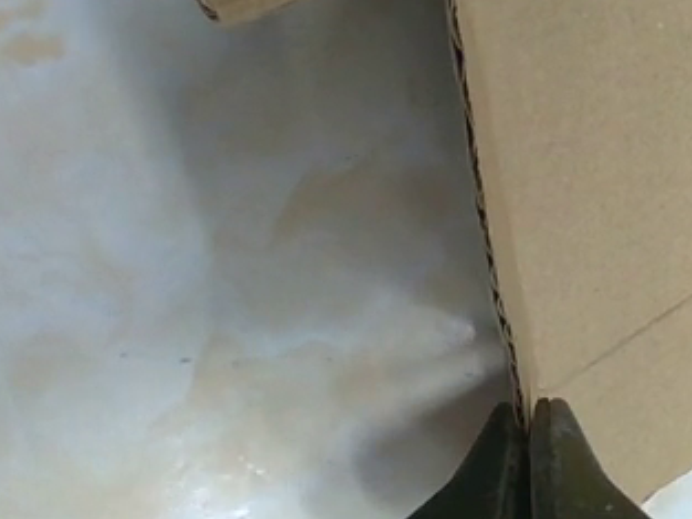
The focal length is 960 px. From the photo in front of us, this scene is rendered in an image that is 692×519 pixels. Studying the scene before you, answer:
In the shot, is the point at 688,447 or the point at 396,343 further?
the point at 688,447

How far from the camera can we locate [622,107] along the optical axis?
162 millimetres

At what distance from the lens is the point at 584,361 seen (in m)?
0.184

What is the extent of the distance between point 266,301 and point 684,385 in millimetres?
100

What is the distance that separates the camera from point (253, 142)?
5.98 inches

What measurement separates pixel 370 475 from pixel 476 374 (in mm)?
29

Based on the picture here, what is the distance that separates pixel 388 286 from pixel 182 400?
0.040 m

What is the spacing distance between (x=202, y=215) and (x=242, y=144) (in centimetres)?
1.3

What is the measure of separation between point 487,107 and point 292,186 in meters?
0.034

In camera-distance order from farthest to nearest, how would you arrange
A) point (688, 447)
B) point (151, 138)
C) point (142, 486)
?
point (688, 447) > point (142, 486) > point (151, 138)

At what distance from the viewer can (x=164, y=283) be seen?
0.514 feet

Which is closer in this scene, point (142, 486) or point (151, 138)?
point (151, 138)

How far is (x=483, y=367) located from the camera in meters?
0.190

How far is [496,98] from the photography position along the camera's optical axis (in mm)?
148

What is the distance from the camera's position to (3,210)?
14.3cm

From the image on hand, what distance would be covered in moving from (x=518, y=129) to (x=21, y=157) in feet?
0.237

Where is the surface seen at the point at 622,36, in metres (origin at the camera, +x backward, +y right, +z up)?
(-0.156, 0.046, 0.037)

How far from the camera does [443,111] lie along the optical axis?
16.1 centimetres

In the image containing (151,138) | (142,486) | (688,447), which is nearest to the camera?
(151,138)

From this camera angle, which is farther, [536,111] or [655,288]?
[655,288]

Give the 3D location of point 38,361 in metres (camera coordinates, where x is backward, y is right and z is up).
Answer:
(-0.155, -0.045, -0.016)

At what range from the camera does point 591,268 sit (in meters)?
0.174

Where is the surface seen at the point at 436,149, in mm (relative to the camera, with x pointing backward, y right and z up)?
(-164, 16, 19)
